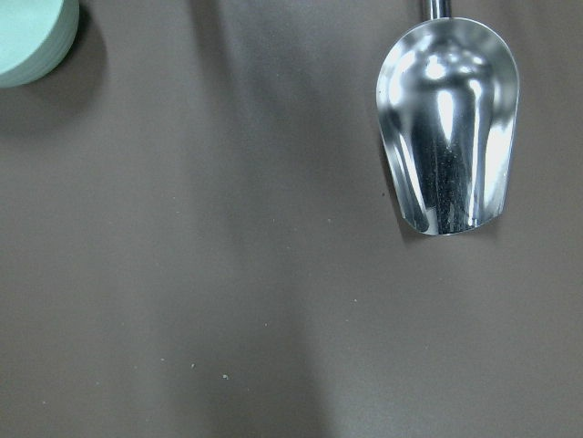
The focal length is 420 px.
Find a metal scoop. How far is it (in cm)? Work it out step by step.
Position in the image: (448, 84)
Edge pixels: (379, 117), (515, 117)
Size in the image = 515 - 379 = 136 px
Actual size ≈ 9.1 cm
Depth = focal length · actual size / size in the image = 420 · 9.1 / 136 = 28.1 cm
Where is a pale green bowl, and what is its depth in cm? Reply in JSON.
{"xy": [37, 27], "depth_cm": 35.7}
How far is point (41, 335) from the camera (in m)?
0.336
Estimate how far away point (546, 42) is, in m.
0.320
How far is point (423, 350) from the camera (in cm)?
30.7
